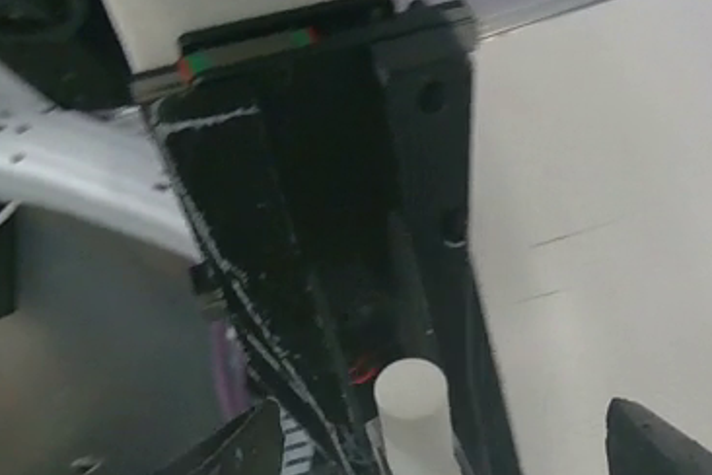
Taken left-right from the claw, the bottle at pixel <427, 474> is located 0.4 centimetres left.
The range from the camera to the bottle at pixel <427, 474> is 17.3 centimetres.
